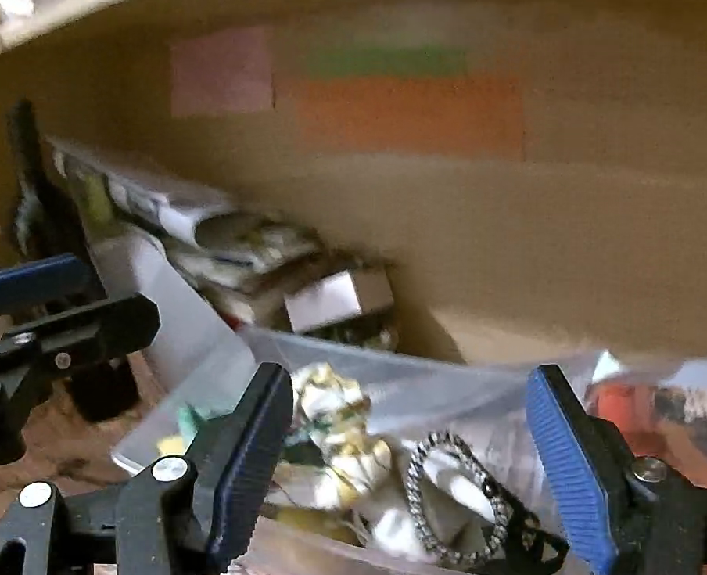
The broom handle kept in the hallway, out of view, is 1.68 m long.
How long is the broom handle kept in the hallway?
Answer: 1.68 m
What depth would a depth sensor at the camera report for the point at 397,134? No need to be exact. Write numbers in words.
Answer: Thirty-nine centimetres
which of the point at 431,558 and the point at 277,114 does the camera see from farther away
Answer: The point at 277,114
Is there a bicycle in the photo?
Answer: No, there is no bicycle in the photo.
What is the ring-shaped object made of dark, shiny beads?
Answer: A beaded bracelet
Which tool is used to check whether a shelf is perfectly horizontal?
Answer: A spirit level
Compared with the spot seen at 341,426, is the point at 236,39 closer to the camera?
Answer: Nope
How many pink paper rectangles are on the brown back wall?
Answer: One
